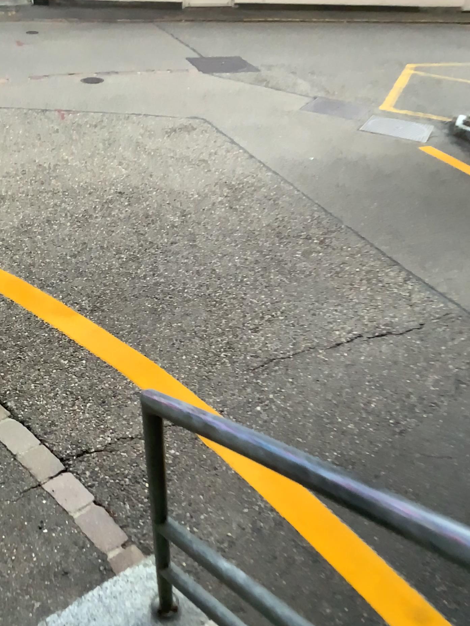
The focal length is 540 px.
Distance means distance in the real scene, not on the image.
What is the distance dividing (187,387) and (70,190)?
2.29 metres

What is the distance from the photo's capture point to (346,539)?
1.96 m

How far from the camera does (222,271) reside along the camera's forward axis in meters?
3.28

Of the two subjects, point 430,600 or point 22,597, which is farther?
point 430,600

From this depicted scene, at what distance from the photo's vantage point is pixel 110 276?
320cm

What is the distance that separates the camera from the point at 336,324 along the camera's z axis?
2.90 meters

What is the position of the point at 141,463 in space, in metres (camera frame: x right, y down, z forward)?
(-0.38, 0.60, 2.16)

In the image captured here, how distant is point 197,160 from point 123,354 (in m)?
2.58

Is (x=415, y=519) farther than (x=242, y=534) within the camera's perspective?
No

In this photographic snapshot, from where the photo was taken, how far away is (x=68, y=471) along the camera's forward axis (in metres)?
2.10

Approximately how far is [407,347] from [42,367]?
182 cm

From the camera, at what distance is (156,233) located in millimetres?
3611

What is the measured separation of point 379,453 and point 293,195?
95.4 inches

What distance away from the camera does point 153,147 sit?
483 cm

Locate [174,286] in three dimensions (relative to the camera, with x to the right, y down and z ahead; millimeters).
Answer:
(-356, -156, 3144)

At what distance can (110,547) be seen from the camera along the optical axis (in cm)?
186

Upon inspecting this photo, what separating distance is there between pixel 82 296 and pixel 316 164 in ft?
8.37

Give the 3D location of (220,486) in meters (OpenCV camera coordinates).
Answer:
(-0.06, 0.67, 2.09)

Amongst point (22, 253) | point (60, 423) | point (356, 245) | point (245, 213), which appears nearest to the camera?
point (60, 423)

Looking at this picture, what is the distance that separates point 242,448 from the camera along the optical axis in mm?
793

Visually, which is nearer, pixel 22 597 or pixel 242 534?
pixel 22 597

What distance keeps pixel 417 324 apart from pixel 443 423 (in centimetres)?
70

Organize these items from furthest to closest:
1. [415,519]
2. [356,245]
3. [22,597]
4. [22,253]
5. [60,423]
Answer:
[356,245]
[22,253]
[60,423]
[22,597]
[415,519]
